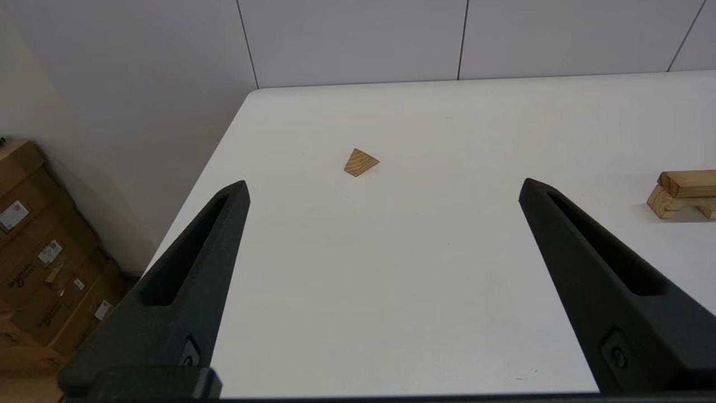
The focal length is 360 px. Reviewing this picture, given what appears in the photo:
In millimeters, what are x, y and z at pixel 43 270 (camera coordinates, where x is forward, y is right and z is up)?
(897, -802, -159)

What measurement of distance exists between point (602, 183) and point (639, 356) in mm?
462

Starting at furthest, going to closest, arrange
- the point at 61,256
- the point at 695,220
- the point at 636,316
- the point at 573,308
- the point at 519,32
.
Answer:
the point at 61,256
the point at 519,32
the point at 695,220
the point at 573,308
the point at 636,316

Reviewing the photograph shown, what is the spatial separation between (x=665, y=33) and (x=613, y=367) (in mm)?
838

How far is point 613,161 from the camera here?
19.32 inches

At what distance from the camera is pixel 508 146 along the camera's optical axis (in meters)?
0.53

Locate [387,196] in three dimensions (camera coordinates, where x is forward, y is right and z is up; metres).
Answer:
(0.453, 0.031, 0.013)

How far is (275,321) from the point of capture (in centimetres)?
32.5

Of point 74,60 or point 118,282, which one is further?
point 118,282

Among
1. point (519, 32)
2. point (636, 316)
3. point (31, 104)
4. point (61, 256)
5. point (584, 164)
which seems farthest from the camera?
point (61, 256)

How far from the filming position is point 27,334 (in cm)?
85.9

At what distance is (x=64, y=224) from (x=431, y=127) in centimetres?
100.5

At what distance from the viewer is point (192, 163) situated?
837mm

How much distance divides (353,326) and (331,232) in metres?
0.12

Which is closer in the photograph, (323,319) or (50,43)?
(323,319)

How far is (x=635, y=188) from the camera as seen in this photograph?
1.458ft

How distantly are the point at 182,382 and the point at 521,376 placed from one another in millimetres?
292

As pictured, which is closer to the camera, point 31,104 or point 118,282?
point 31,104

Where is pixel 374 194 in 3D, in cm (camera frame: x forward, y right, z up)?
(45.6, 1.4, 1.6)

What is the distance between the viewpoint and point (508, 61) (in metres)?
0.69

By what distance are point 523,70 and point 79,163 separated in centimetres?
106.2

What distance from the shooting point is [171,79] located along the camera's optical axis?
0.70 meters

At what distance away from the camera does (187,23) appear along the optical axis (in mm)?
637
